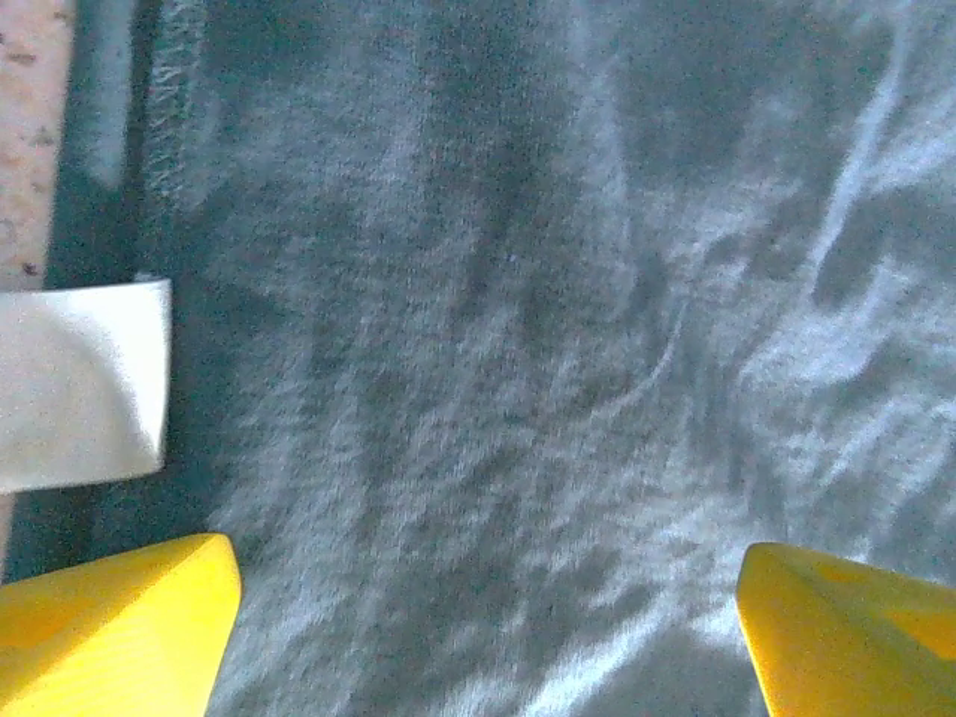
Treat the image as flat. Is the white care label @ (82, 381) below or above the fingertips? Above.
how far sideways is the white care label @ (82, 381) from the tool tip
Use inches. 2.6 in to the left.
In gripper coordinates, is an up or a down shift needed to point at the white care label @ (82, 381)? Up.
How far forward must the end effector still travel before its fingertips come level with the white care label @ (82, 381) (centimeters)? 1.5 cm.
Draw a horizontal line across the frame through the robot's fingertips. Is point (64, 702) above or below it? Below.
